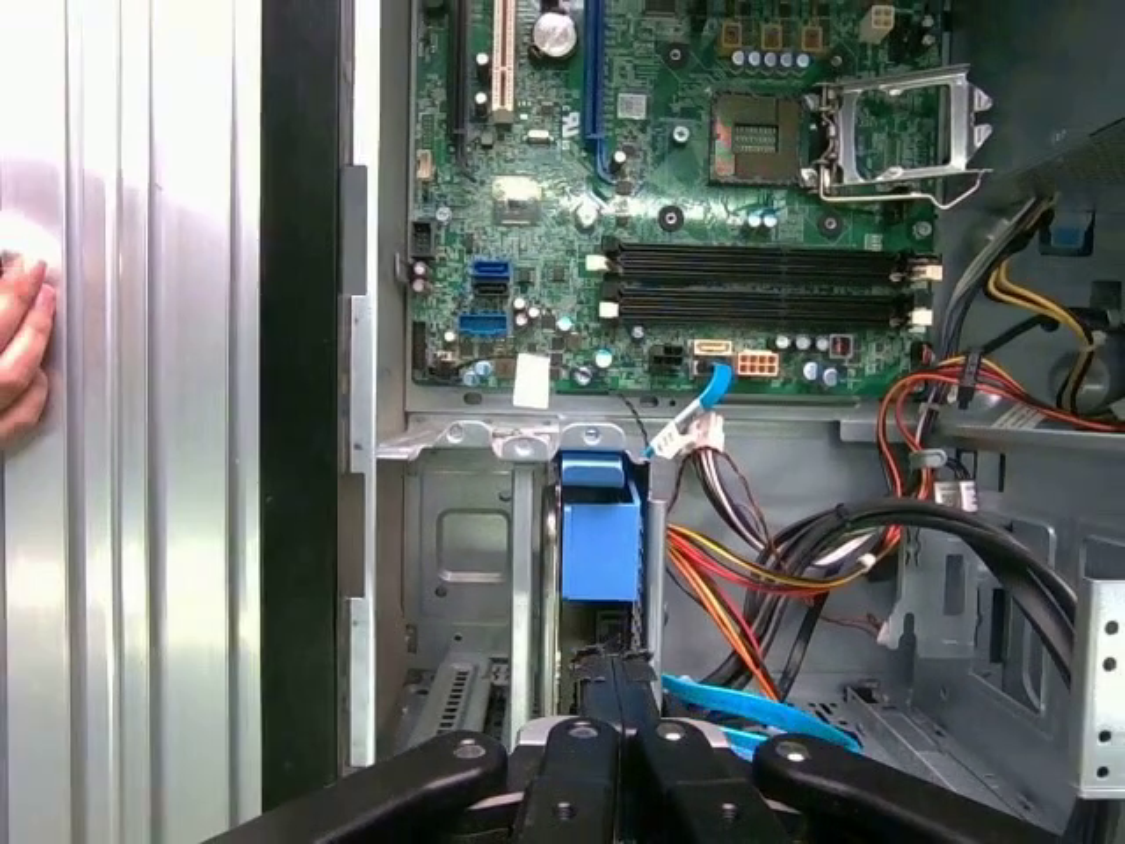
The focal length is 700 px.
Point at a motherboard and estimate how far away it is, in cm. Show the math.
Position in the image: (626, 220)
Opposite edges: (413, 192), (922, 199)
Size in pixels = √((922 − 413)² + (199 − 192)²) = 509 px
Actual size ≈ 23.6 cm
Depth = focal length × actual size ÷ size in pixels = 700 × 23.6 ÷ 509 = 32.5 cm
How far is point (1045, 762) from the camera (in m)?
0.248
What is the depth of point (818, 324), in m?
0.321
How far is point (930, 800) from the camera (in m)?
0.095
